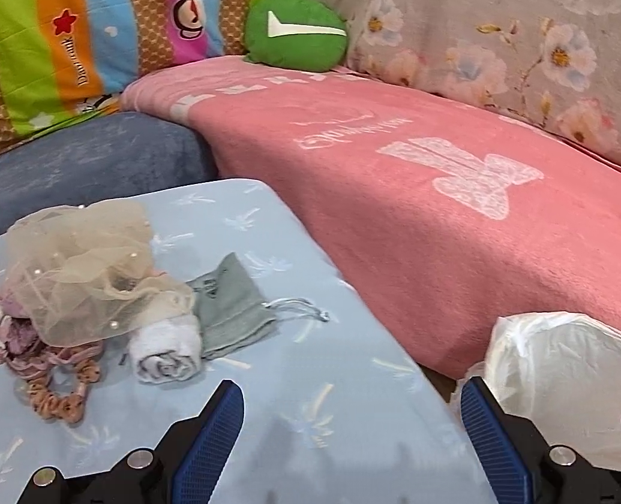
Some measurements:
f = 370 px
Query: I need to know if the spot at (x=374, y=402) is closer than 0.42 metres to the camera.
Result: Yes
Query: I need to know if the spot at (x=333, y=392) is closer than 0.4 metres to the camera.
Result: Yes
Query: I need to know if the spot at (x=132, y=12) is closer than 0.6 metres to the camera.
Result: No
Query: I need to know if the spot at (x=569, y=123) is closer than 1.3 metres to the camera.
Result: Yes
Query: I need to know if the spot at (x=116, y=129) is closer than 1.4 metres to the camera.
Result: Yes
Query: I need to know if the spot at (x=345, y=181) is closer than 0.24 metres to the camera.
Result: No
